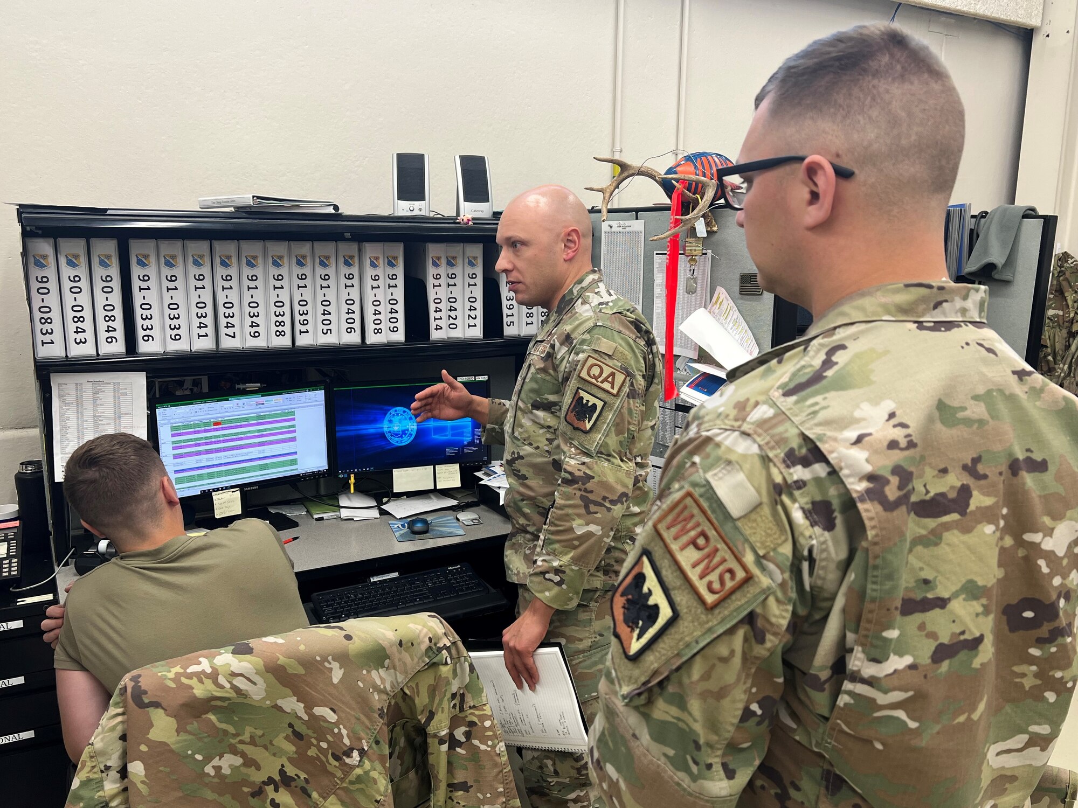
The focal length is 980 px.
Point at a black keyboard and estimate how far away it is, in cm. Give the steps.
Position in the image: (412, 596)
Endpoints: (312, 604), (498, 591)
Apparent span = √((498 − 312)² + (604 − 591)²) = 186 px
Actual span ≈ 47.4 cm
Distance from the camera = focal length × actual span ÷ apparent span = 980 × 47.4 ÷ 186 = 249.7 cm
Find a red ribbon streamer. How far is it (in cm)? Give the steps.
Position in the image: (671, 292)
Endpoints: (667, 399), (678, 182)
Apparent span = √((678 − 667)² + (399 − 182)²) = 217 px
Actual span ≈ 56.1 cm
Distance from the camera = focal length × actual span ÷ apparent span = 980 × 56.1 ÷ 217 = 253.4 cm
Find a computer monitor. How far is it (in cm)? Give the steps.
Position in the image: (242, 438)
Endpoints: (158, 447), (326, 430)
Apparent span = √((326 − 158)² + (447 − 430)²) = 169 px
Actual span ≈ 46.1 cm
Distance from the camera = focal length × actual span ÷ apparent span = 980 × 46.1 ÷ 169 = 267.3 cm
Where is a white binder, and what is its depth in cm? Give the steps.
Position in the image: (44, 298)
Endpoints: (39, 238), (50, 357)
Apparent span = √((50 − 39)² + (357 − 238)²) = 120 px
Actual span ≈ 28.8 cm
Distance from the camera = focal length × actual span ÷ apparent span = 980 × 28.8 ÷ 120 = 235.2 cm
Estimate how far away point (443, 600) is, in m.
2.480
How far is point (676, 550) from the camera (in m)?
1.215
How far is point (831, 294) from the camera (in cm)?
127.8
